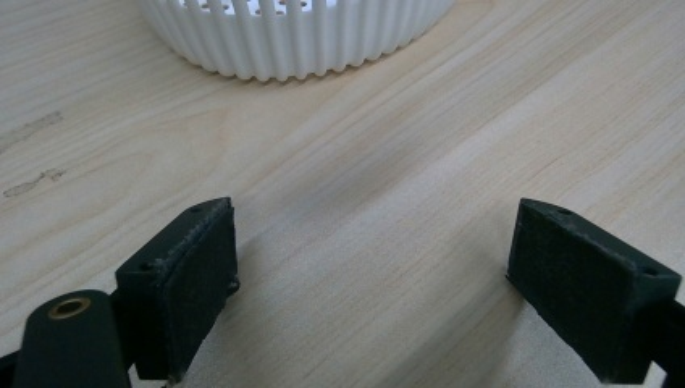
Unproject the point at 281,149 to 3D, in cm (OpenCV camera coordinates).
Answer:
(-2.2, -1.7, 12.9)

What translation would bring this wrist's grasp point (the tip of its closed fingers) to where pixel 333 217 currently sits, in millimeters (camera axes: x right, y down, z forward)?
(-13, 0, 3)

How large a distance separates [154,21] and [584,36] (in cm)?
18.2

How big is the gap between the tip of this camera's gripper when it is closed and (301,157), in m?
0.04

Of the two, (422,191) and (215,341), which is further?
(422,191)

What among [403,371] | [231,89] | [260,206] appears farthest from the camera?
[231,89]

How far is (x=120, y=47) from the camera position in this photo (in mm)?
156

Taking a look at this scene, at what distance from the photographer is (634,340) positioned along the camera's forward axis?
0.06 m

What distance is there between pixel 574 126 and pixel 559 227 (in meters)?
0.08

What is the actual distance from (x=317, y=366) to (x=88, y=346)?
0.06 metres

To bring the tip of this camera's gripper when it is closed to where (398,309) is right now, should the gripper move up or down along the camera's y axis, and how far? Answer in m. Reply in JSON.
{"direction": "down", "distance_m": 0.026}

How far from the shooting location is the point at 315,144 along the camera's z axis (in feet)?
0.43

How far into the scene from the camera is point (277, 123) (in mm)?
135

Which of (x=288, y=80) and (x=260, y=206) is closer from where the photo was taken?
(x=260, y=206)

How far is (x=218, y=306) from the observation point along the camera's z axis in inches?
3.21

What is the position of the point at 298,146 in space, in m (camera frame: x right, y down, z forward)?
(-0.017, -0.018, 0.130)

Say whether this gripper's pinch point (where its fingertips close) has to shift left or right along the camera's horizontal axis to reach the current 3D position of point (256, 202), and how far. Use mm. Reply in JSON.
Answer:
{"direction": "left", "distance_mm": 39}

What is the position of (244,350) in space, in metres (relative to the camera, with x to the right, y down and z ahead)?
(-0.028, 0.044, 0.098)

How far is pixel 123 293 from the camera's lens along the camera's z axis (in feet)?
0.20

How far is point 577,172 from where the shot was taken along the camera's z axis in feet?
0.41

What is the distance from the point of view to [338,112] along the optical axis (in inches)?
5.40

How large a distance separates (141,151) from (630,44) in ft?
0.69

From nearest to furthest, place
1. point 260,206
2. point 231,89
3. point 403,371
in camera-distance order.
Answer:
point 403,371, point 260,206, point 231,89

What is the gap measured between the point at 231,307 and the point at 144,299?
0.05 meters

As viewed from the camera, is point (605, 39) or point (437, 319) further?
point (605, 39)

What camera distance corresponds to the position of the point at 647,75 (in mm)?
145
